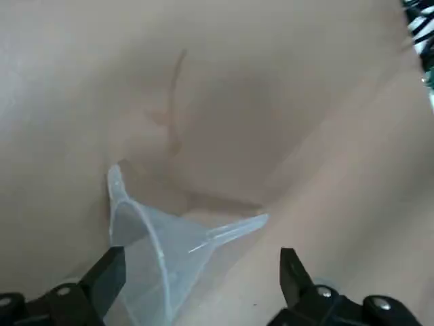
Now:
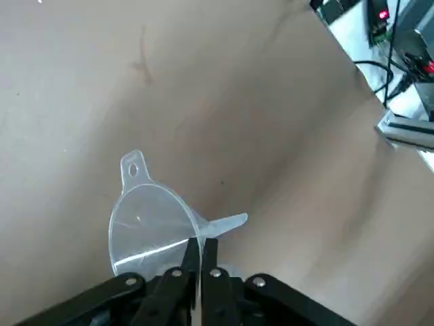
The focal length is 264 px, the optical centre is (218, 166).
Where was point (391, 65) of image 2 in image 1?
out of view
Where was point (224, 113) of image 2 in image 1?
[279, 205]
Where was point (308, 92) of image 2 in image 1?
[390, 182]
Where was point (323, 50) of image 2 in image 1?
[418, 128]
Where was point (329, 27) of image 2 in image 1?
[433, 98]
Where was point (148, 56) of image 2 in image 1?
[181, 104]
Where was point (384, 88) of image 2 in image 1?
out of view
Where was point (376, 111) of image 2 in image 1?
out of view
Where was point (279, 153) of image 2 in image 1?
[336, 262]
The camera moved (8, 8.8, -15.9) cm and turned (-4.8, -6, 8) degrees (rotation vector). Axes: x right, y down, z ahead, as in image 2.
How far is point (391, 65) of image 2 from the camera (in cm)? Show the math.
Match in image 1: out of view, so can't triangulate
Depth ~ 48.1 cm
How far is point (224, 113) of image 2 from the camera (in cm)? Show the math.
Match in image 1: (279, 205)
Lens distortion: small
Corrected for the turn = (279, 205) rotated by (4.8, 6, -8) degrees = (312, 173)
Disparity in x = 312 - 224 = 88 px
Pixels from centre = 312 - 218 = 94 px
Depth = (focal length * move right - pixels from centre * move ahead) / disparity = (264 * 8 - 94 * (-15.9)) / 88 = (2112 - (-1494.6)) / 88 = 3606.6 / 88 = 41.0 cm
